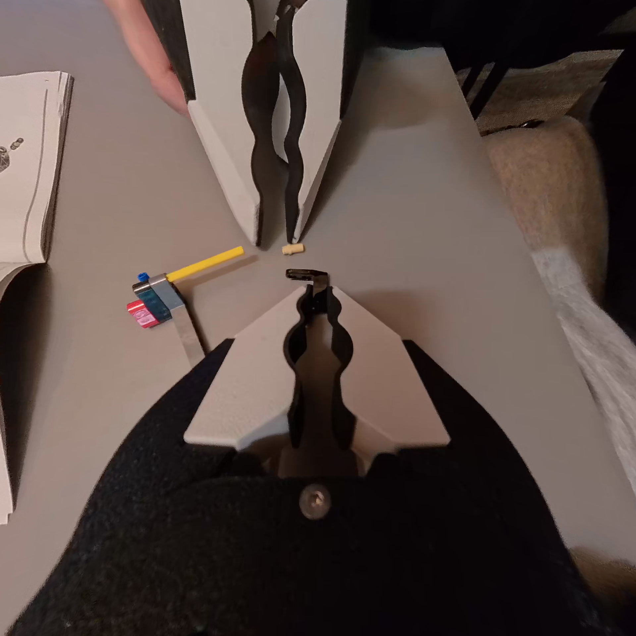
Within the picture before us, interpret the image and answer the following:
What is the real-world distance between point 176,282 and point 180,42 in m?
0.10

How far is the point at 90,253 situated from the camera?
0.15m

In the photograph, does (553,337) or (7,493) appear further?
(553,337)

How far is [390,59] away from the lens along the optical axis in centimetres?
20.1

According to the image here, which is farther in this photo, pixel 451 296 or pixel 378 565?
pixel 451 296

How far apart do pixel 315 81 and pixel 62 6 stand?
0.24 m

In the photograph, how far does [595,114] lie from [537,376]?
0.982 ft

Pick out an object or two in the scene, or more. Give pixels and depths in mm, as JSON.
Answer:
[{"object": "black connector", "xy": [307, 274], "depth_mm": 150}]

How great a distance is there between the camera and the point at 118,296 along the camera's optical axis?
0.15 m

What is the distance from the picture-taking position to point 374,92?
0.19 meters

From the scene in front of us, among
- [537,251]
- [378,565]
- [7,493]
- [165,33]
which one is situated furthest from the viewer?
[537,251]

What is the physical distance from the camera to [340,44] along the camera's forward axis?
0.384ft

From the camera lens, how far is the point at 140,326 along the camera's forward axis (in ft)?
0.47

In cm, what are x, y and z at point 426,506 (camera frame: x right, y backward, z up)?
(2.0, -4.9, -3.5)

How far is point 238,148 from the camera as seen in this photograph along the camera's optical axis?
117 mm

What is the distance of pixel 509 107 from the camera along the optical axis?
116.2 cm

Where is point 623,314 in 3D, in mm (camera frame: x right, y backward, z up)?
(260, -226, 3)

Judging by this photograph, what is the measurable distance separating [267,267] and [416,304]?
0.295 ft
